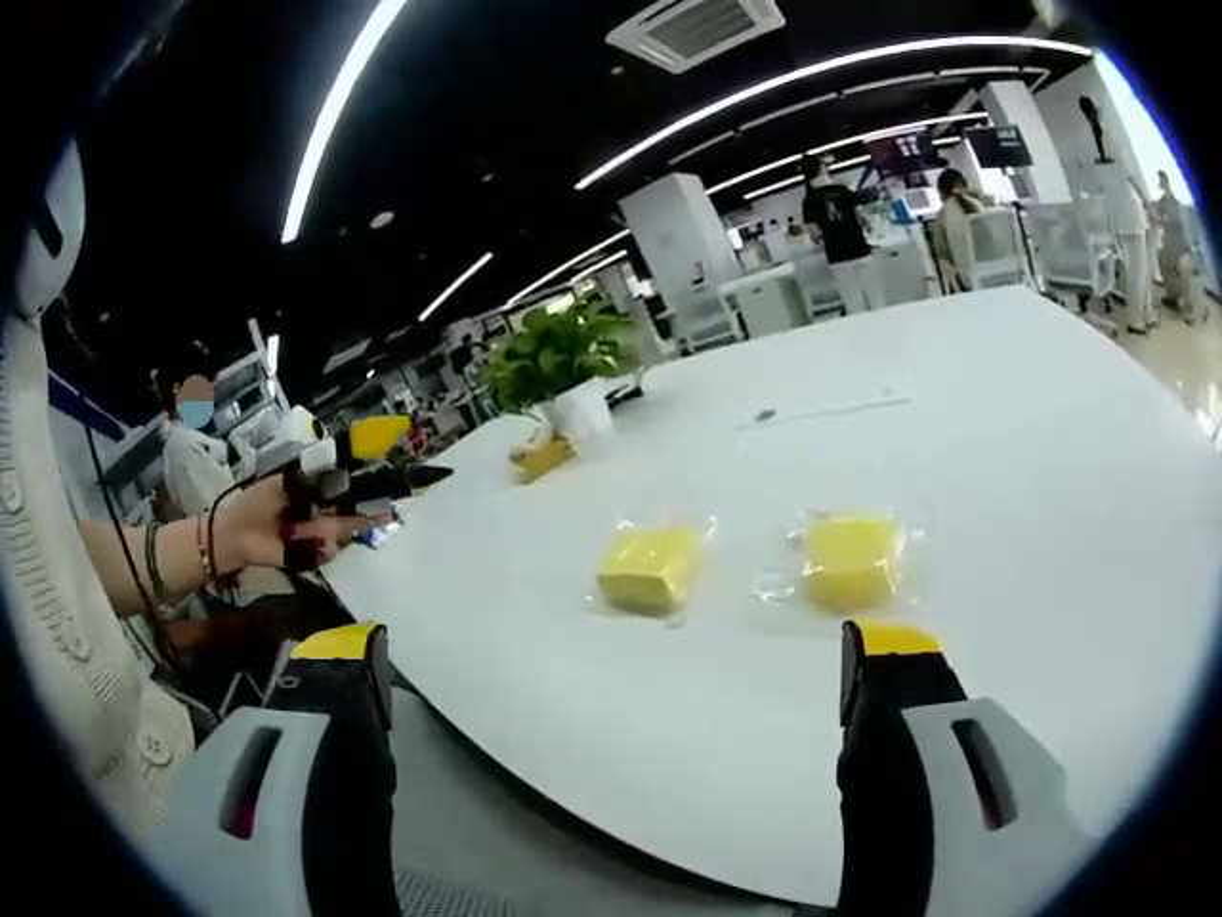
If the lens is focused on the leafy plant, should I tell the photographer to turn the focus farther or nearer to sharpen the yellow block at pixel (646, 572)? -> Nearer
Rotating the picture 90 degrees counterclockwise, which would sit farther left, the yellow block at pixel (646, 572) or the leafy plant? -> The leafy plant
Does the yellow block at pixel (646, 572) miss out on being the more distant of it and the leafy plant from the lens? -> Yes
